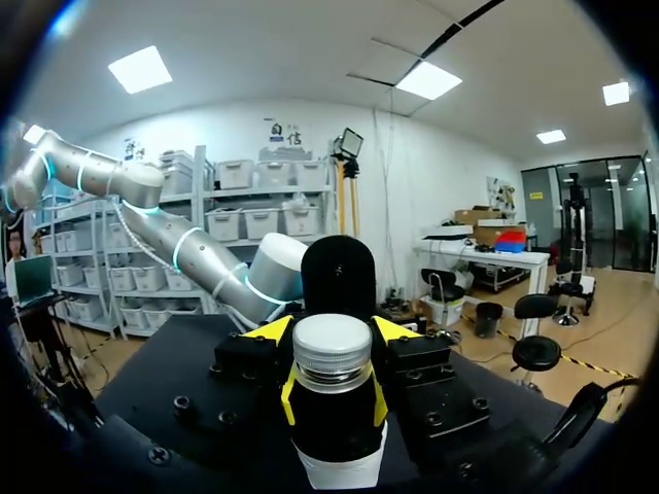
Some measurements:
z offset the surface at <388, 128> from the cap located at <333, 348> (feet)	7.5
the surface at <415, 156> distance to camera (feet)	8.1
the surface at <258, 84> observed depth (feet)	5.4
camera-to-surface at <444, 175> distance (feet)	8.6
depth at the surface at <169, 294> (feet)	4.7
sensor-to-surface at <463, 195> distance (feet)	9.0
